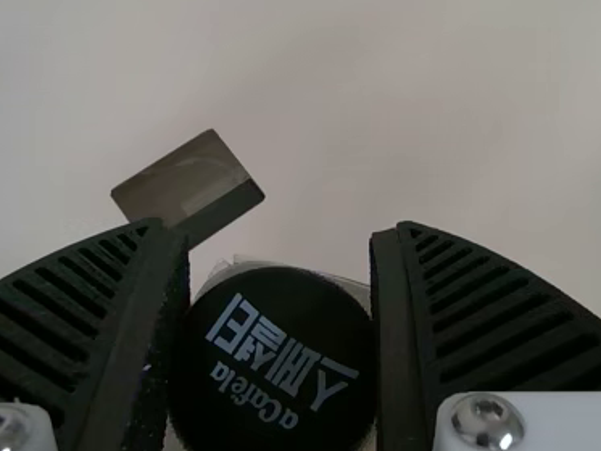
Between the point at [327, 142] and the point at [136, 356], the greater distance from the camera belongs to the point at [327, 142].
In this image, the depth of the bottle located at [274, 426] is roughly 0.11 m.
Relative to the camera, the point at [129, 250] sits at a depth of 0.12 m.
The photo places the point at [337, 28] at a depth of 0.36 m.
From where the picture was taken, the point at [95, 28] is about 0.36 m away.
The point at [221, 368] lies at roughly 0.11 m from the camera.
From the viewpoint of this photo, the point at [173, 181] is 0.32 m away.
